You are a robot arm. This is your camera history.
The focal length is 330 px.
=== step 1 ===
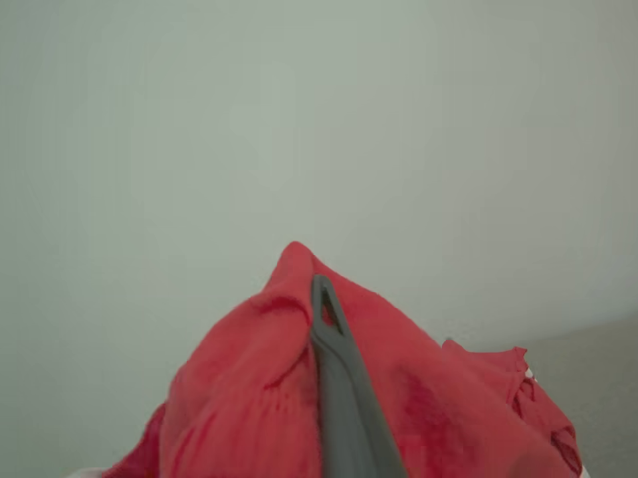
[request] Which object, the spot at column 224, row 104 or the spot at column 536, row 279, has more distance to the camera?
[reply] The spot at column 536, row 279
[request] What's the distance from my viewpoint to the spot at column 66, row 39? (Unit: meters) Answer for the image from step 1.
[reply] 0.514m
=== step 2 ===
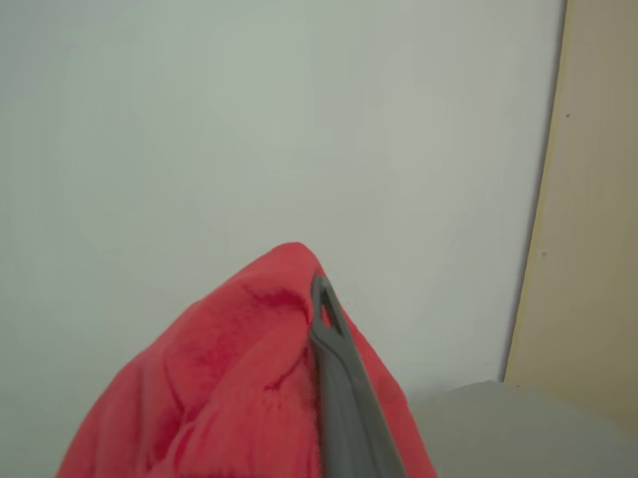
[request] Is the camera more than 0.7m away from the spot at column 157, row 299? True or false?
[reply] False
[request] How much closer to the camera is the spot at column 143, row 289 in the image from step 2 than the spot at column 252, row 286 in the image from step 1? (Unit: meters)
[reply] 0.126m
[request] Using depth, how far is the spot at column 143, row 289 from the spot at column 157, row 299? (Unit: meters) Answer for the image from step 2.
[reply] 0.026m
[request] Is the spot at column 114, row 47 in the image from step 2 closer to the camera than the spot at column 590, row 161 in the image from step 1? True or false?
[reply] True
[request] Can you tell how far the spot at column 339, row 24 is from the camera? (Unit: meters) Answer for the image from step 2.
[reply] 0.601m
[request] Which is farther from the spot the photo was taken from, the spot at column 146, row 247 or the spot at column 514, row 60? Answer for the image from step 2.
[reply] The spot at column 514, row 60
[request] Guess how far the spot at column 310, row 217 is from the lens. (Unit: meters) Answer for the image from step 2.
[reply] 0.609m
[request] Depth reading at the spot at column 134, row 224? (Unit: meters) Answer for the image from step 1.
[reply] 0.557m
